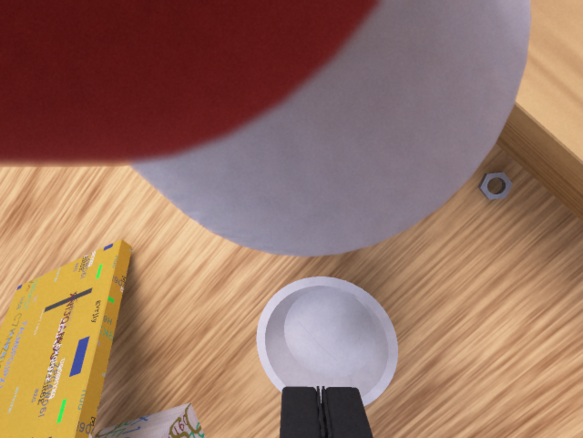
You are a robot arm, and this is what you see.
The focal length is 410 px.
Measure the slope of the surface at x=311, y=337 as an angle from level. 0 deg
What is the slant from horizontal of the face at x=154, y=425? 90 deg
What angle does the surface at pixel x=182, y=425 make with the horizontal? 90 deg
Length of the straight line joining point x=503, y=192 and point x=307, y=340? 3.9 inches
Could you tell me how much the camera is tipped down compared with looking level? 75 deg
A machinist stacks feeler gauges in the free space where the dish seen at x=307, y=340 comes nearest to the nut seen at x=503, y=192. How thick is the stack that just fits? 2.2 inches
